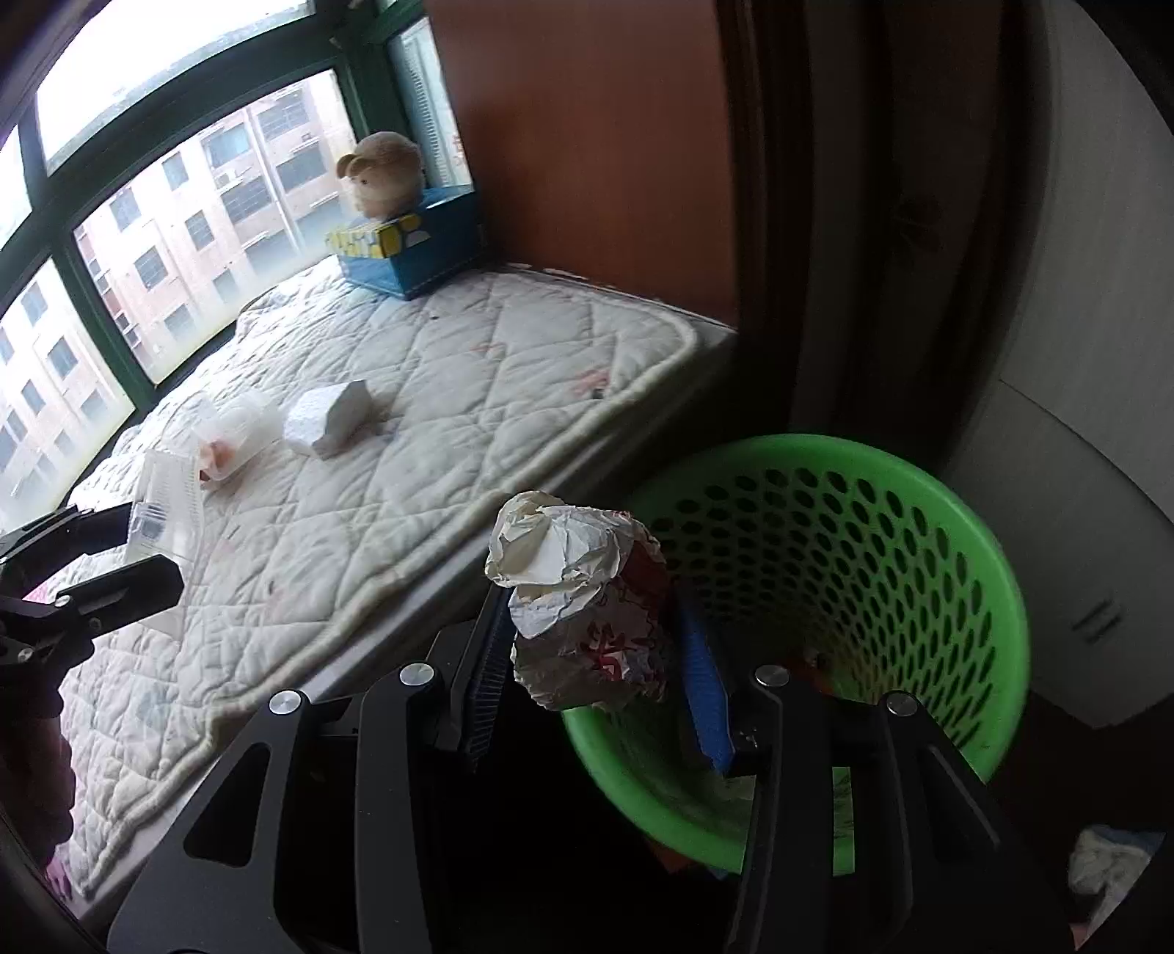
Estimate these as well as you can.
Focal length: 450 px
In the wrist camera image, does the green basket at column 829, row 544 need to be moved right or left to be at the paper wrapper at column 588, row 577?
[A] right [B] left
B
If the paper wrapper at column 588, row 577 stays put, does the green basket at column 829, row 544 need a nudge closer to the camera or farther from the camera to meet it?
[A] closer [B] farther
A
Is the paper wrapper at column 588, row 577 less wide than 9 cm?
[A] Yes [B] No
A
